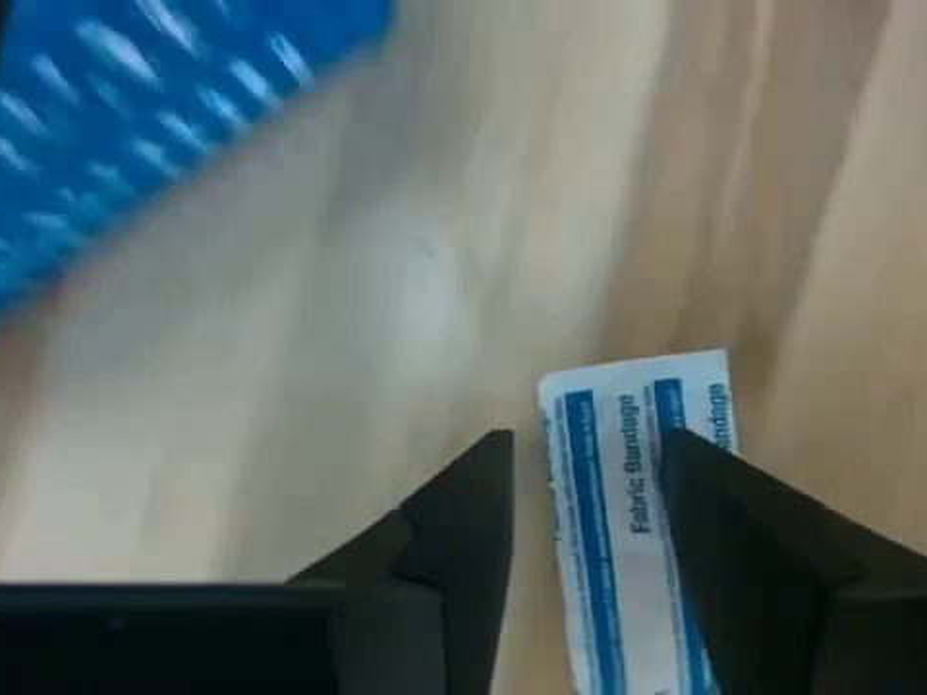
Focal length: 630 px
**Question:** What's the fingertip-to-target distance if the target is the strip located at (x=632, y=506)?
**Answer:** Estimated at 12 mm.

